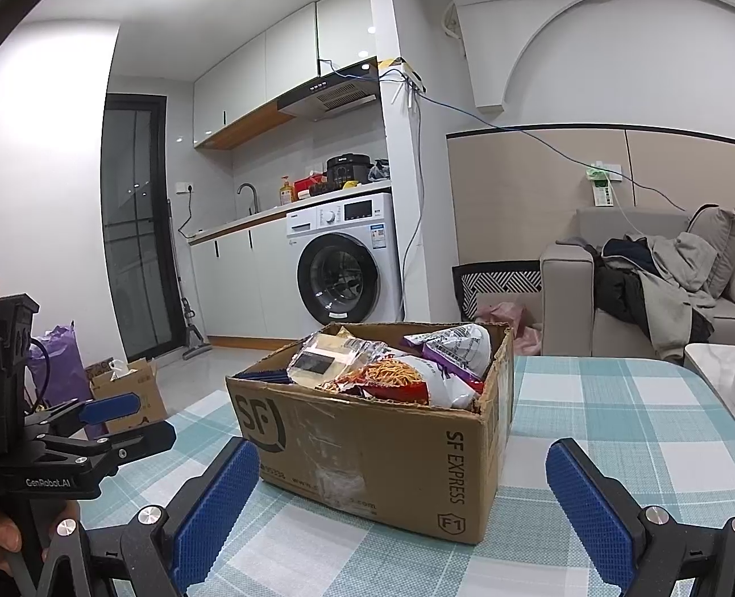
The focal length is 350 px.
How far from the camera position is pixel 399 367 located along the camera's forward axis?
197mm

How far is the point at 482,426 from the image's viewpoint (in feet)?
0.50

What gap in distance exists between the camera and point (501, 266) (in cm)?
193.5

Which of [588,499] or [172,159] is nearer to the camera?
[588,499]

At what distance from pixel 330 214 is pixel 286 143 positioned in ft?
4.20

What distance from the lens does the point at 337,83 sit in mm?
1841

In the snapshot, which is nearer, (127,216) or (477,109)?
(477,109)

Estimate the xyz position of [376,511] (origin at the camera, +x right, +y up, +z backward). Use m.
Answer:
(0.003, -0.141, -0.202)

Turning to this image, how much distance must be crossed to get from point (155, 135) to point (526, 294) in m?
2.96

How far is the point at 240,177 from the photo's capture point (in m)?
2.90

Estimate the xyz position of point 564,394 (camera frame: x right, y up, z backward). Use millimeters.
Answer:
(226, -106, -343)

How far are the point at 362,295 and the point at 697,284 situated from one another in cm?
152.3

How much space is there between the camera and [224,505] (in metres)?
0.07

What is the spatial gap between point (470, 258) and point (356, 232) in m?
0.78

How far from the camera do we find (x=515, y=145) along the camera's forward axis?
5.820 ft

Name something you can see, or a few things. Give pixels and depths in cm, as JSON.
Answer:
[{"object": "open brown SF cardboard box", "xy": [387, 452], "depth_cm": 18.3}]

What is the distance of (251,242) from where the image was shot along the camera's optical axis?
2.24 meters

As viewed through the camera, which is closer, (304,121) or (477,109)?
(477,109)
